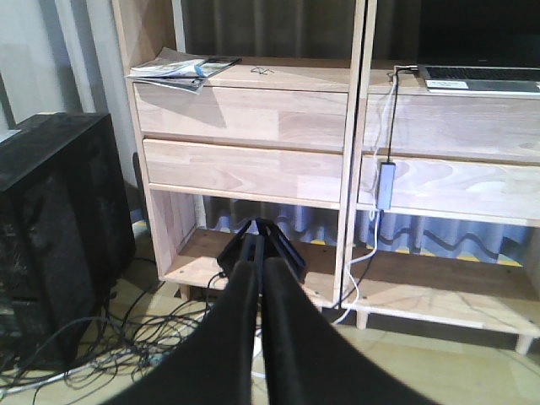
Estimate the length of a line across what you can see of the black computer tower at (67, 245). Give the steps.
Physical size ≈ 79.8 cm
Edge pixels: (67, 114), (67, 365)
Size in the image = 365 − 114 = 251 px
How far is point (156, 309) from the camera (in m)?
1.424
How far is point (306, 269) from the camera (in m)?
1.416
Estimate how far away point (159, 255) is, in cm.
136.0
